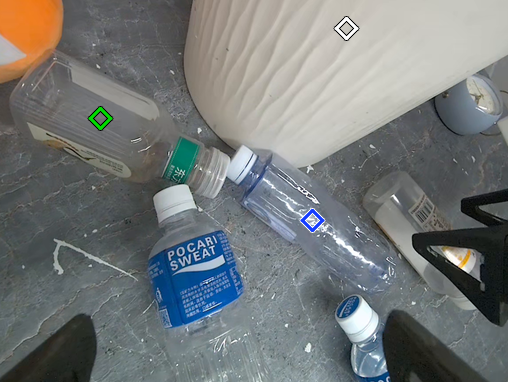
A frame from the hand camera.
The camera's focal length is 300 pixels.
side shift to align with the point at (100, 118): left by 10.2 centimetres
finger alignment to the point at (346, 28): right by 5.8 centimetres, up by 7.7 centimetres
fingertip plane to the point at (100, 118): 15.1 centimetres
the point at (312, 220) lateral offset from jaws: right by 6.6 centimetres
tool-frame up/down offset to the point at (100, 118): up by 1.6 centimetres
